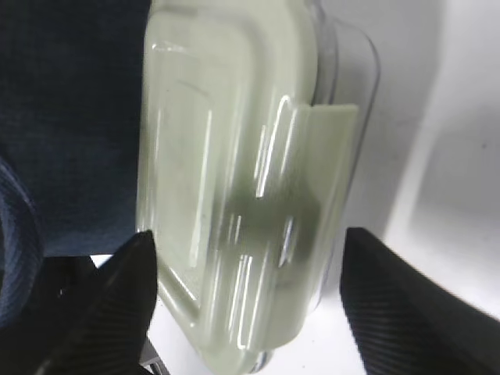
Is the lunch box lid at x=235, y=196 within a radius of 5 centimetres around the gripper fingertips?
yes
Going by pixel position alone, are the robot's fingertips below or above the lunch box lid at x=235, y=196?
below
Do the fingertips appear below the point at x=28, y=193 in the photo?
yes
